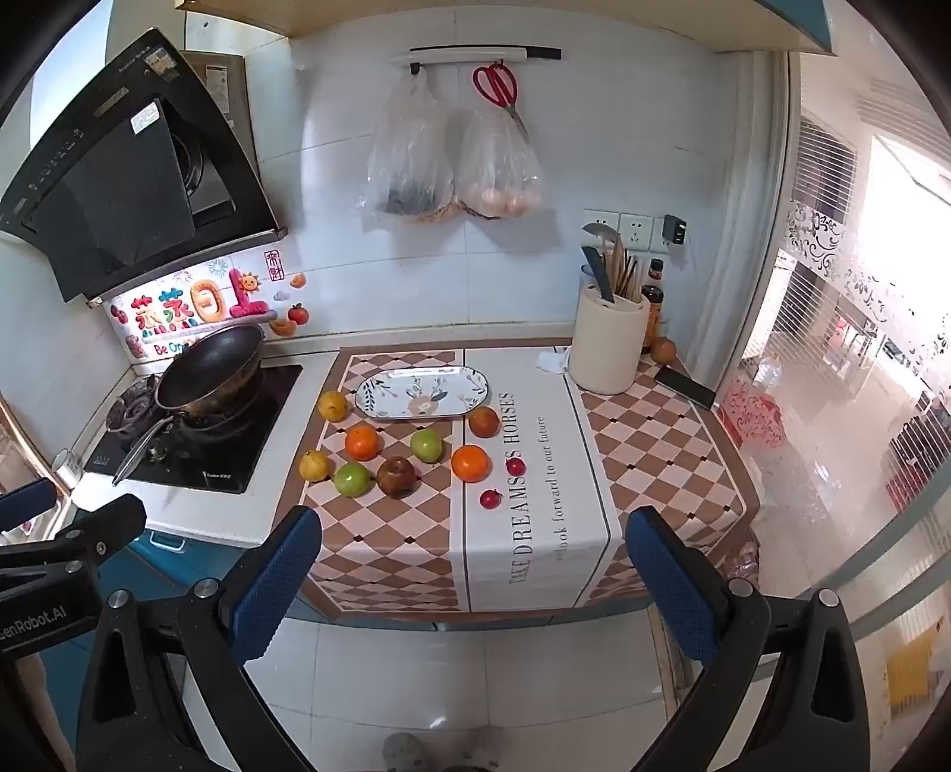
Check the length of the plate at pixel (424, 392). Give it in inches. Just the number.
11.4

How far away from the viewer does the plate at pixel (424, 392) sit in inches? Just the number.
31.3

